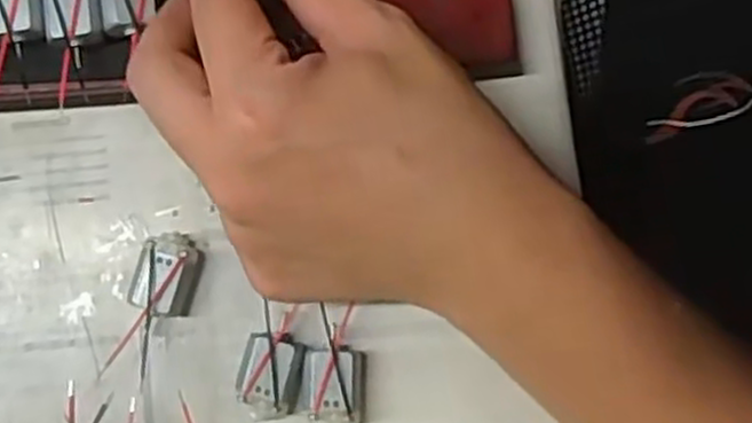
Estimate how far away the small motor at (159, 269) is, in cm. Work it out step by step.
Endpoints: (181, 233), (156, 316)
Actual span ≈ 3.0 cm
Span in the image = √((181 − 156)² + (316 − 233)²) = 87 px
Focal length ≈ 880 px
Distance = focal length × actual span ÷ span in the image = 880 × 3.0 ÷ 87 = 30.3 cm
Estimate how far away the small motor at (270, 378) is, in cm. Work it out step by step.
Endpoints: (269, 337), (254, 419)
Actual span ≈ 2.9 cm
Span in the image = √((269 − 254)² + (419 − 337)²) = 83 px
Distance = focal length × actual span ÷ span in the image = 880 × 2.9 ÷ 83 = 30.7 cm
